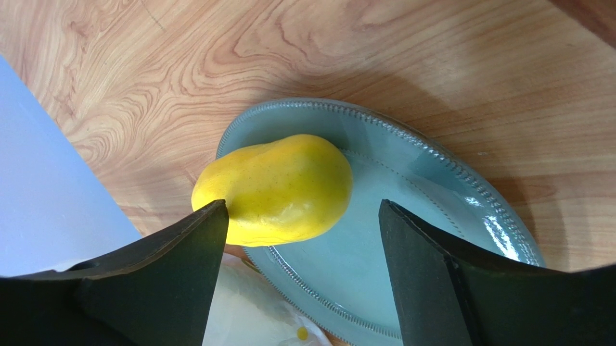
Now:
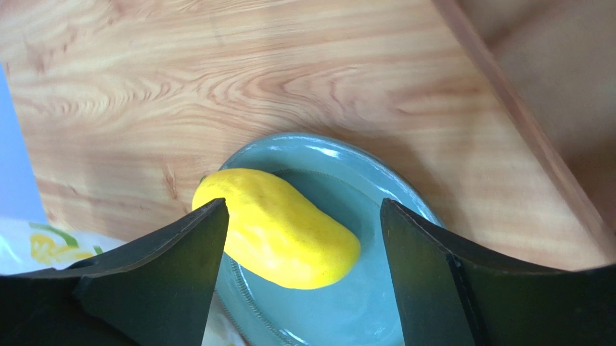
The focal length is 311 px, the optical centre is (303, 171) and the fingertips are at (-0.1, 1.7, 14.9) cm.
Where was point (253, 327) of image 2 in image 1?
[315, 310]
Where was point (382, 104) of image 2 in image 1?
[343, 26]
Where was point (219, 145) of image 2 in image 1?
[214, 138]
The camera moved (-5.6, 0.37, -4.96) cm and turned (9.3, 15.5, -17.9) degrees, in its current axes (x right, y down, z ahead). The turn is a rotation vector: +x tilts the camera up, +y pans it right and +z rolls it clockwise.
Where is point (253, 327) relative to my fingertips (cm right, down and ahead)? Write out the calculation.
Match in image 1: (315, 310)
Lens distortion: small
Without the rotation = (315, 310) rotated by (-9.3, -15.5, 17.9) degrees = (169, 366)
Shift in x = 169 - 253 = -84 px
Pixels from centre = 169 - 303 = -134 px
Depth = (focal length * move right - pixels from centre * move ahead) / shift = (311 * (-5.6) - (-134) * (-4.96)) / (-84) = (-1741.6 - 664.64) / (-84) = -2406.24 / (-84) = 28.6 cm
Right of the camera ~ -4.7 cm
Down from the camera ~ 14.5 cm
From the fingertips = (right, down, depth) - fingertips = (-4.7, 14.5, 28.6) - (-0.1, 1.7, 14.9) = (-4.6, 12.8, 13.7) cm
Between the fingers? no
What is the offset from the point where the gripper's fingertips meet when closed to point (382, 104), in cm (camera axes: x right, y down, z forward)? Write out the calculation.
Match in image 1: (343, 26)
Lens distortion: small
Without the rotation = (343, 26) rotated by (-9.3, -15.5, 17.9) degrees = (292, 90)
Shift in x = 292 - 382 = -90 px
Pixels from centre = 292 - 303 = -11 px
Depth = (focal length * move right - pixels from centre * move ahead) / shift = (311 * (-5.6) - (-11) * (-4.96)) / (-90) = (-1741.6 - 54.56) / (-90) = -1796.16 / (-90) = 20.0 cm
Right of the camera = (x - centre x) * depth / focal length = (382 - 303) * 20.0 / 311 = 5.1 cm
Down from the camera = (y - centre y) * depth / focal length = (104 - 171) * 20.0 / 311 = -4.3 cm
From the fingertips = (right, down, depth) - fingertips = (5.1, -4.3, 20.0) - (-0.1, 1.7, 14.9) = (5.2, -6.0, 5.1) cm
Between the fingers? no
